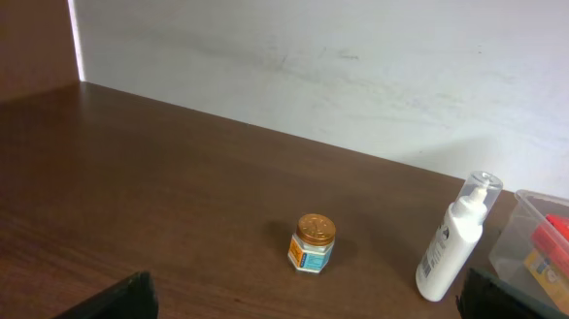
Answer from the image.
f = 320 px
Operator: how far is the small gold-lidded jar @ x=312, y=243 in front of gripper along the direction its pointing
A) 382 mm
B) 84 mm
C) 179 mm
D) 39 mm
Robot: C
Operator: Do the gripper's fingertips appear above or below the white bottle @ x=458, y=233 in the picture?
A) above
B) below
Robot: B
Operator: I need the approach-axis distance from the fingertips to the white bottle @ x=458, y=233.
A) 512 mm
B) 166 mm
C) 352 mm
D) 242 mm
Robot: B
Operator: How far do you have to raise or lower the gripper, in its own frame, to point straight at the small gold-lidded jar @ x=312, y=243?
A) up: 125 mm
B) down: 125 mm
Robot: B
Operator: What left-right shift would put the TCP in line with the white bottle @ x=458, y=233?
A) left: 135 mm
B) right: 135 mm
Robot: B
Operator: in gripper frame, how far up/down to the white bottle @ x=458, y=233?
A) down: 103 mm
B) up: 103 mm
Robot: A
